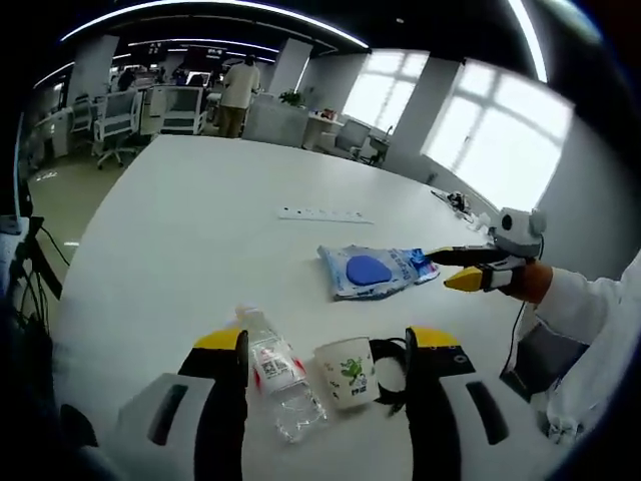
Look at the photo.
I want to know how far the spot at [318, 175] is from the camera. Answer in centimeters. 77.5 centimeters
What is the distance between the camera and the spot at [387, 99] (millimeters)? 3098 millimeters
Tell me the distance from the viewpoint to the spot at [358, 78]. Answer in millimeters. 3627 millimeters
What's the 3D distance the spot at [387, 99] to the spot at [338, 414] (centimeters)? 411.3 centimeters
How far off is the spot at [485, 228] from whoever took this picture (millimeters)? 1407 millimeters
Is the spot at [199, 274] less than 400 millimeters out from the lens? yes
